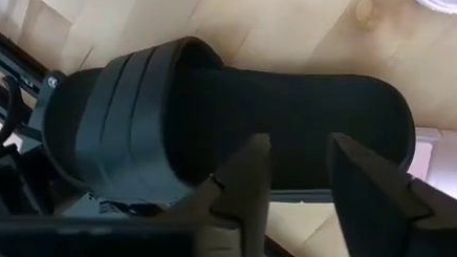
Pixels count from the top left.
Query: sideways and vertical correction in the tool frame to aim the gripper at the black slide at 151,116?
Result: left: 7.0 centimeters / down: 2.5 centimeters
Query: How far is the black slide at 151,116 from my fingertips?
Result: about 10.6 centimeters
